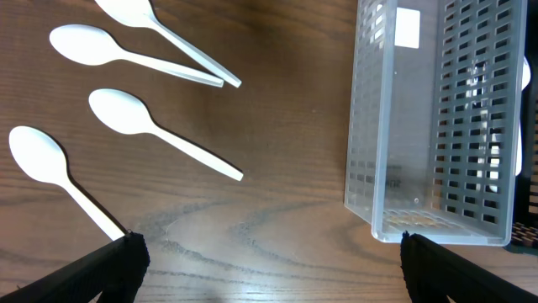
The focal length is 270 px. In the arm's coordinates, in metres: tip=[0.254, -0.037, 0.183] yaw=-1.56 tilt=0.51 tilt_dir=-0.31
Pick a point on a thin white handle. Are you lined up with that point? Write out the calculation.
Thin white handle: at (186, 146)
Where the gripper would land: (237, 189)
Offset right in the image: about -0.053 m
Offset up in the image: about 0.043 m
Image right, in the arm's axes = (cos(yaw), sin(yaw)) = (cos(-1.56), sin(-1.56)) = (0.011, -1.000)
Image up, in the arm's axes = (-sin(yaw), cos(yaw)) = (1.000, 0.011)
Move = offset right * image right + offset up * image up = -0.053 * (0.011, -1.000) + 0.043 * (1.000, 0.011) = (0.042, 0.053) m
Goal = tip + move = (0.254, -0.037) + (0.042, 0.053) = (0.296, 0.016) m
Distance to move = sqrt(0.042^2 + 0.053^2) = 0.068 m
Lined up (within 0.02 m)? 0.068 >= 0.02, so no
